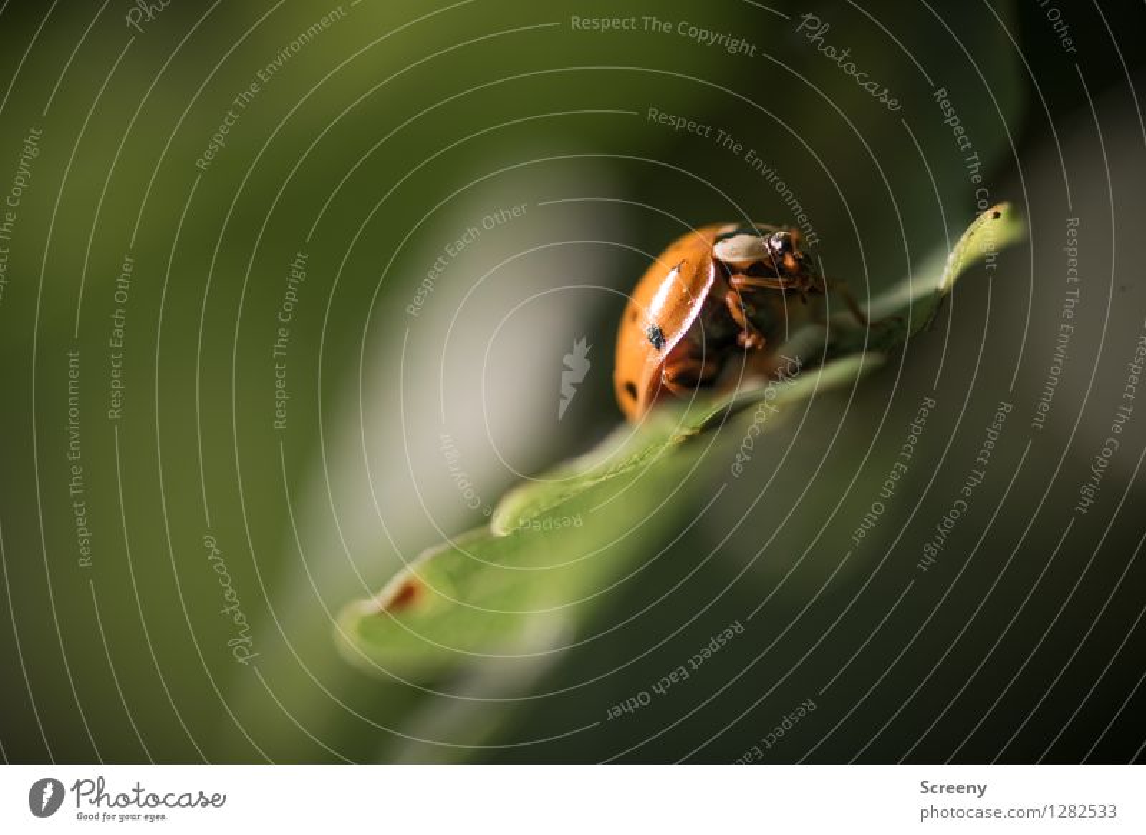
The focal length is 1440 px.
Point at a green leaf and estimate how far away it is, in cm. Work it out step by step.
Position in the image: (613, 503)
Edges: (361, 663), (1020, 228)
Size in pixels = sqrt((1020 - 361)^2 + (663 - 228)^2) = 790 px
True size ≈ 2.0 cm
Distance from the camera = focal length * true size / size in pixels = 1440 * 2.0 / 790 = 3.6 cm
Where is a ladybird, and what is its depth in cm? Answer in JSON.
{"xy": [712, 311], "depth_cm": 3.8}
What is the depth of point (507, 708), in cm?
4.1
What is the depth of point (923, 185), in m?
0.039
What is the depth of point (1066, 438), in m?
0.042
